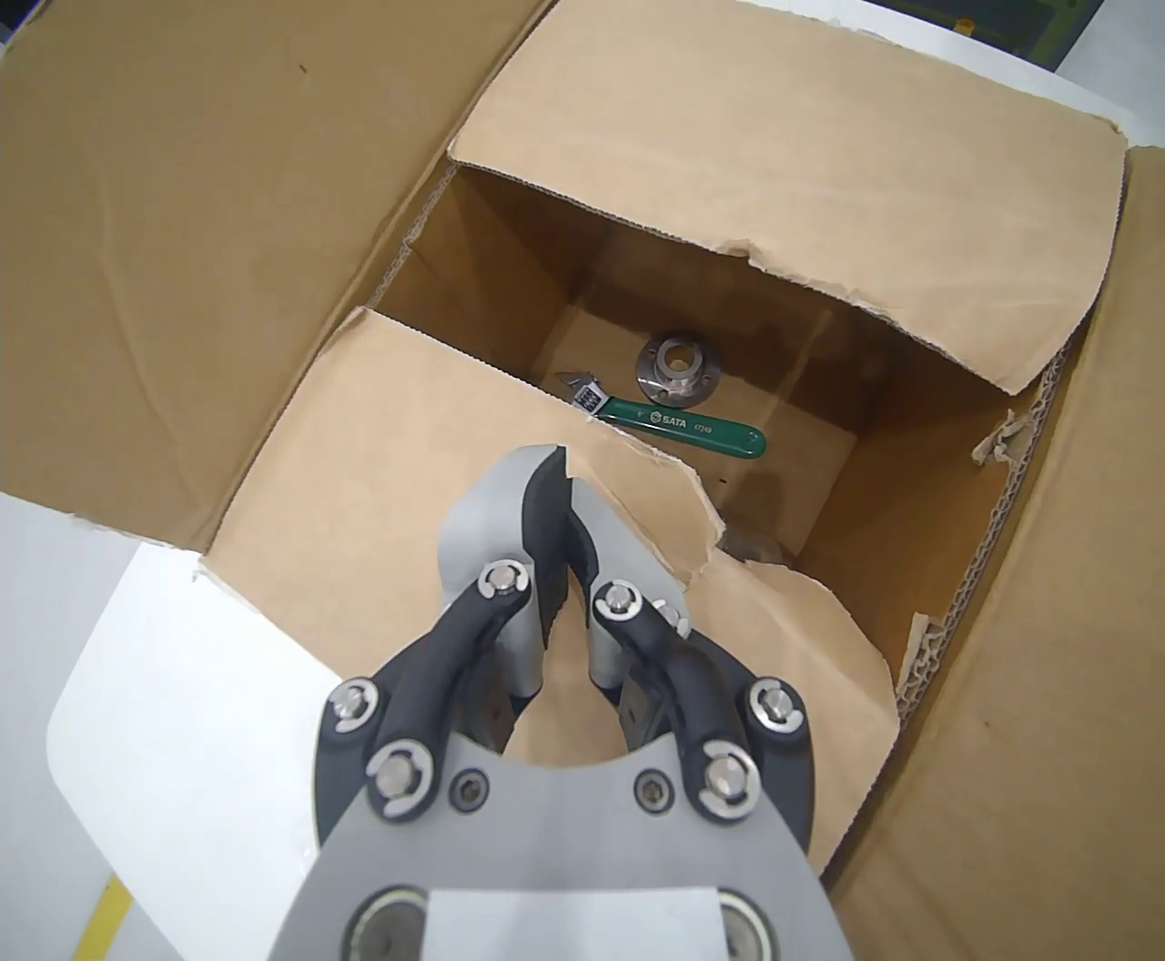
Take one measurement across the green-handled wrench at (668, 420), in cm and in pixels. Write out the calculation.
True size ≈ 13.4 cm
Edge pixels: (572, 390), (764, 451)
Size in pixels = √((764 − 572)² + (451 − 390)²) = 201 px
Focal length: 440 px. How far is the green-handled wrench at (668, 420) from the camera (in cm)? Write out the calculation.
Distance from the camera = focal length × true size / size in pixels = 440 × 13.4 / 201 = 29.3 cm
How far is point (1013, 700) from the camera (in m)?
0.10
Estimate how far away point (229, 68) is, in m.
0.13
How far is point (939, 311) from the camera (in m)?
0.13
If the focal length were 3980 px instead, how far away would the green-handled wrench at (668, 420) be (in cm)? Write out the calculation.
Distance from the camera = focal length × true size / size in pixels = 3980 × 13.4 / 201 = 265.3 cm
